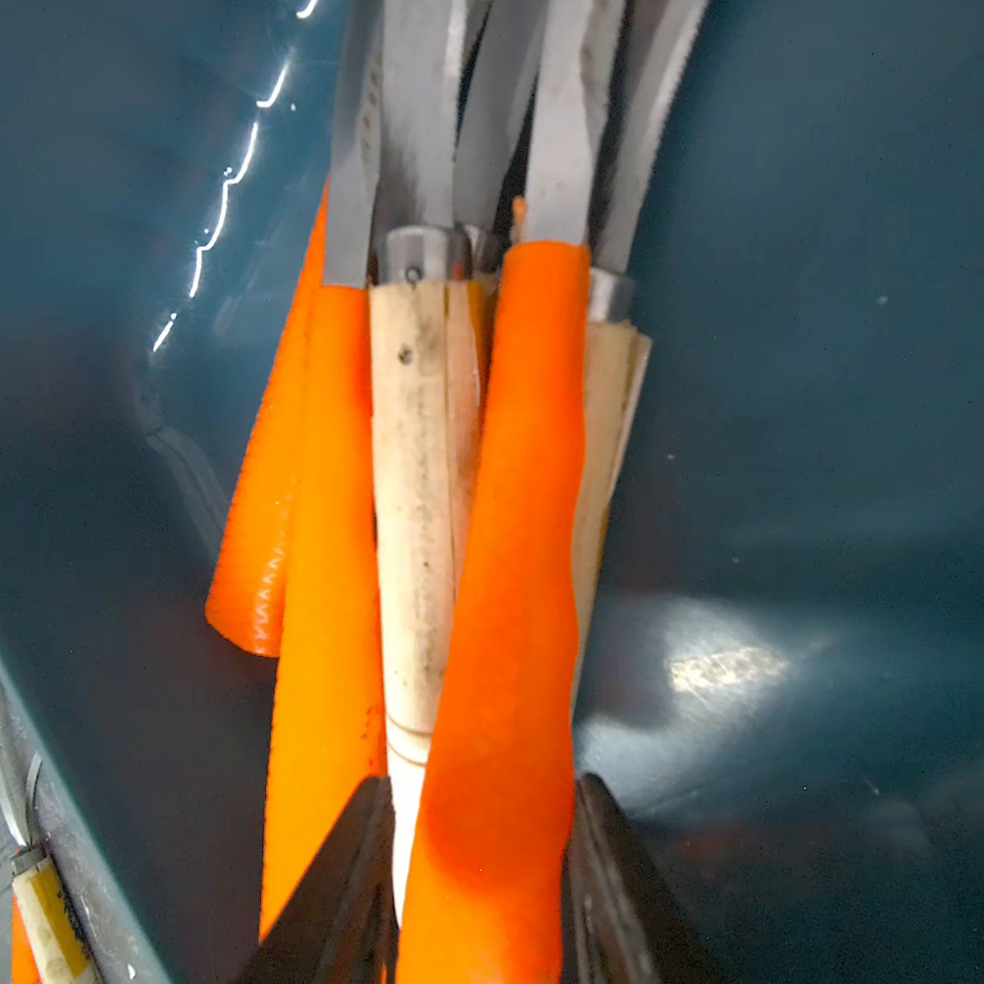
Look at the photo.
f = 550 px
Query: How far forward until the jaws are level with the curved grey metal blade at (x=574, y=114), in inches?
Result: The curved grey metal blade at (x=574, y=114): 1.6 inches.
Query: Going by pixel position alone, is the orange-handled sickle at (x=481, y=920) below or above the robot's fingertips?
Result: In the shot, the orange-handled sickle at (x=481, y=920) is below the robot's fingertips.
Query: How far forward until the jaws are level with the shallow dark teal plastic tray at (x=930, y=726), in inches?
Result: The shallow dark teal plastic tray at (x=930, y=726): 0.4 inches.
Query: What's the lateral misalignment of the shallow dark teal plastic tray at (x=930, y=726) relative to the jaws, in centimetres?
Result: It's 8.2 centimetres to the right.
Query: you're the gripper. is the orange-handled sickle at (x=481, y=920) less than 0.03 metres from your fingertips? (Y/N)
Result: Y
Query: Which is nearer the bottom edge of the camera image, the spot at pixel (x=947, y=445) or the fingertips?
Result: The fingertips are closer to the bottom edge than the spot at pixel (x=947, y=445).
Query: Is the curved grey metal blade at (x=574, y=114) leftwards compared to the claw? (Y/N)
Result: N
